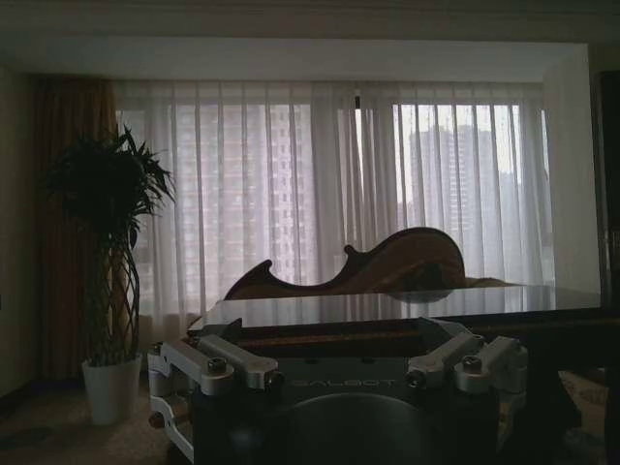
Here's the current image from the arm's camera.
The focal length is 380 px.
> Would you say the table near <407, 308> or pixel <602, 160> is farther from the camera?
pixel <602, 160>
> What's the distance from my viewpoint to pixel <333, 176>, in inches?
124.4 inches
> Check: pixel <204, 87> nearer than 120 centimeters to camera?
no
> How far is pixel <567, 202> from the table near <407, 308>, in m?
2.295 meters
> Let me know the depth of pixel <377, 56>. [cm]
256.3 centimeters
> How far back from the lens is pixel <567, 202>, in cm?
266.8 centimeters
